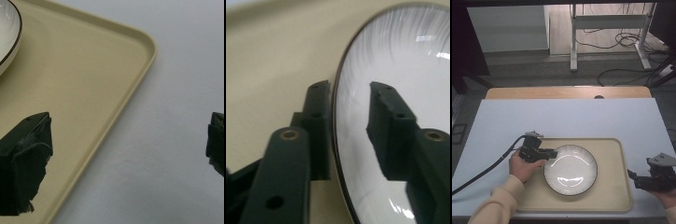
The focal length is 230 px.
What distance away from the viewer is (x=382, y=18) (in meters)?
0.15

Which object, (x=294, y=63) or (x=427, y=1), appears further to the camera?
(x=427, y=1)

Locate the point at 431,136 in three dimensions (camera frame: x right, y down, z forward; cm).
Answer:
(3.1, 0.8, 7.7)

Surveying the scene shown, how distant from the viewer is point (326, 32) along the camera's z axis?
0.489 feet

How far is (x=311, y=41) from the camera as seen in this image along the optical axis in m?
0.14

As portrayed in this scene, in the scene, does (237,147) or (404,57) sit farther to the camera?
(404,57)

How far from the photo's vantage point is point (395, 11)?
157 millimetres

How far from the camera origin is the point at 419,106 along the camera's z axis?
16.1cm

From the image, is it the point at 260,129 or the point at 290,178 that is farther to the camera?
the point at 260,129

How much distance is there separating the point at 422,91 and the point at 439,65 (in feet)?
0.10

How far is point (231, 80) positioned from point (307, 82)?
0.04 m

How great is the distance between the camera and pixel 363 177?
12.6cm

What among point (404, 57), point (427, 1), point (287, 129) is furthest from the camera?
point (427, 1)

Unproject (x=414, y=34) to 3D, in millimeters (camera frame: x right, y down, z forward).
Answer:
(56, -57, 169)

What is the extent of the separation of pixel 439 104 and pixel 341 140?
9.2 cm

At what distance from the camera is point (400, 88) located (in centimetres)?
16.0

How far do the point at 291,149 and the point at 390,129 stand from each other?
3.6cm

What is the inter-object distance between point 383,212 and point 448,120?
0.281 feet

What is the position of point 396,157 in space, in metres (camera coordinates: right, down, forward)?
(0.021, 0.017, 0.085)

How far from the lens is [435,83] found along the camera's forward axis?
175 millimetres

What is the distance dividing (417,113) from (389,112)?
82 millimetres

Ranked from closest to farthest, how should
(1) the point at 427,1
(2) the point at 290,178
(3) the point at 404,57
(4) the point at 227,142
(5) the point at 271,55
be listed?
1. (2) the point at 290,178
2. (4) the point at 227,142
3. (5) the point at 271,55
4. (3) the point at 404,57
5. (1) the point at 427,1

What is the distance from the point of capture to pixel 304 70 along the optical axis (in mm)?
134
